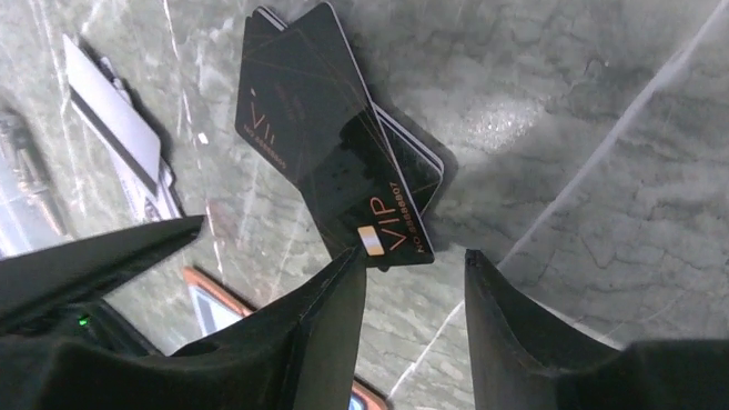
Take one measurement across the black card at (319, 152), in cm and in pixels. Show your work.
Actual size ≈ 7.6 cm
Edges: (271, 38), (358, 245)
Apparent size = √((358 - 271)² + (245 - 38)²) = 225 px
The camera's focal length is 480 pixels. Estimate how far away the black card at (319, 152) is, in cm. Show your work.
Depth = focal length × actual size / apparent size = 480 × 7.6 / 225 = 16.2 cm
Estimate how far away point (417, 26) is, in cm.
12.9
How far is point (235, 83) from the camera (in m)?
0.19
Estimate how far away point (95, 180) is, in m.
0.34
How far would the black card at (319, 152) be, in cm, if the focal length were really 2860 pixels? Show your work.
Depth = focal length × actual size / apparent size = 2860 × 7.6 / 225 = 96.6 cm
